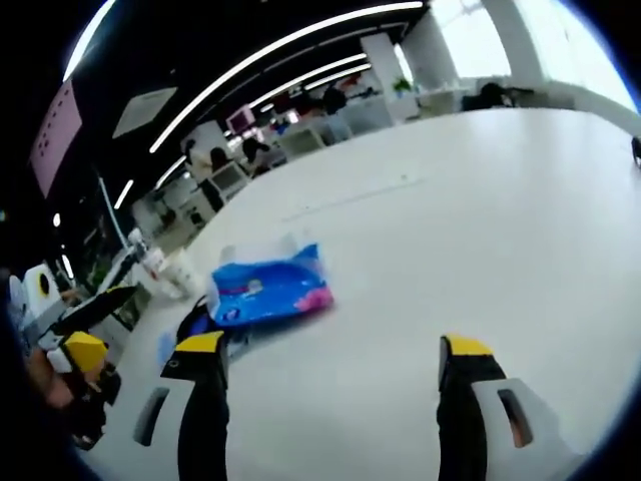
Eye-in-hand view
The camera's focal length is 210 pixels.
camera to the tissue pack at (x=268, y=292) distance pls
22.0 cm

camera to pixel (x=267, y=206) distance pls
55.2 cm

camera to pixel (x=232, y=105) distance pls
440.0 cm

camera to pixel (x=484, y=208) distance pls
22.0 cm

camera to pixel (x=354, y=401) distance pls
12.7 cm

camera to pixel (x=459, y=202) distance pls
25.1 cm

